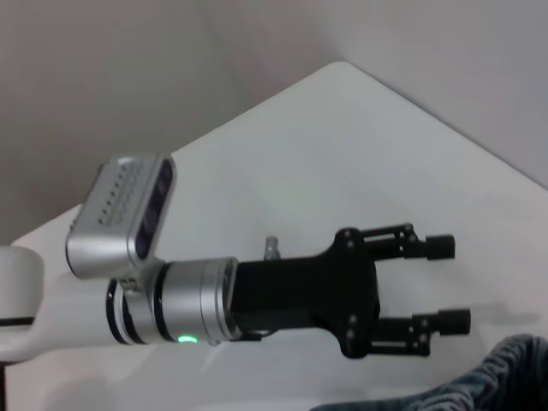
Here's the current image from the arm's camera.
Compared to point (x=210, y=311), how much farther from the lens is point (x=395, y=372)? No need to be exact. Use a full sentence.
Point (x=395, y=372) is farther from the camera than point (x=210, y=311) by 0.11 meters.
Which object has the greater depth, point (x=435, y=226) or point (x=206, y=312)? Use a full sentence.
Out of point (x=435, y=226) and point (x=206, y=312), the one further from the camera is point (x=435, y=226).
Is point (x=477, y=121) nearer the camera than point (x=253, y=391) is? True or false?
false
Range to point (x=502, y=266)? No need to be exact. Use a full sentence.
From the viewpoint of this photo, point (x=502, y=266) is 0.48 meters away.
